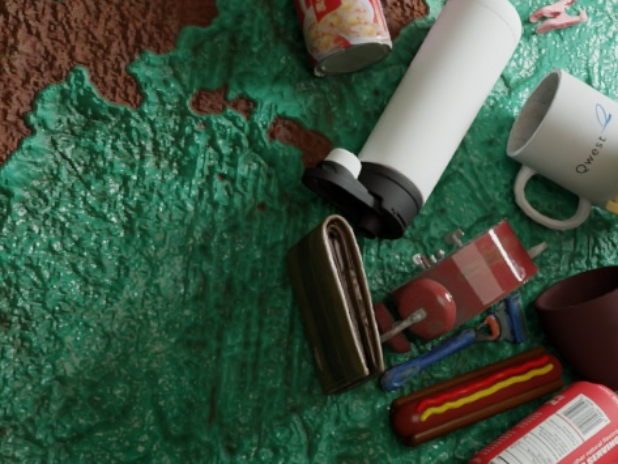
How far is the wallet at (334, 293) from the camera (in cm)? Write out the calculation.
Opposite edges: (315, 227), (355, 386)
Actual size ~ 12.1 cm
Size in pixels = sqrt((355 - 315)**2 + (386 - 227)**2) = 164 px
Focal length ~ 1200 px
Distance from the camera = focal length * actual size / size in pixels = 1200 * 12.1 / 164 = 88.5 cm
